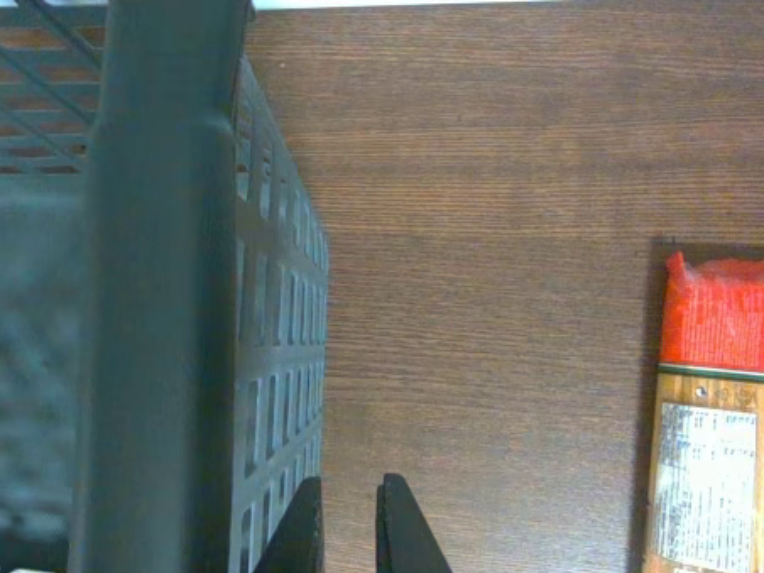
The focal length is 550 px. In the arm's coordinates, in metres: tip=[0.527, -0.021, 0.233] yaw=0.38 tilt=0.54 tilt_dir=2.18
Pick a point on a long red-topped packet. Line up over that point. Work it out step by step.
Long red-topped packet: at (739, 555)
Where the gripper would land: (416, 397)
Error right in the image ≈ 0.161 m
Error up in the image ≈ -0.073 m
Image right, in the arm's axes = (cos(yaw), sin(yaw)) = (cos(0.38), sin(0.38)) = (0.929, 0.371)
Image up, in the arm's axes = (-sin(yaw), cos(yaw)) = (-0.371, 0.929)
Move = error right × image right + error up × image up = 0.161 × (0.929, 0.371) + (-0.073) × (-0.371, 0.929) = (0.177, -0.008) m
Target = tip + move = (0.527, -0.021) + (0.177, -0.008) = (0.704, -0.029) m
Length of the move = √(0.177² + (-0.008)²) = 0.177 m
Already lined up (within 0.02 m)? 0.177 ≥ 0.02, so no
